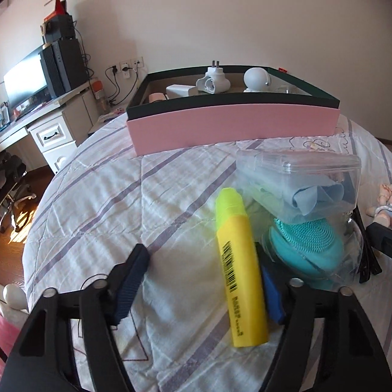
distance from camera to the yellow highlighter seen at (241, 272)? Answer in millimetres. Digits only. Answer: 86
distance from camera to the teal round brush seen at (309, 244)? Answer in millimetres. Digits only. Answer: 85
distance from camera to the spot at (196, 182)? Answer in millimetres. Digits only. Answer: 162
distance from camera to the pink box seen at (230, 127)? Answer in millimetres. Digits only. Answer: 196
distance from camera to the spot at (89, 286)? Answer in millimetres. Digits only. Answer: 67
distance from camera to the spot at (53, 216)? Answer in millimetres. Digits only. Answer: 147
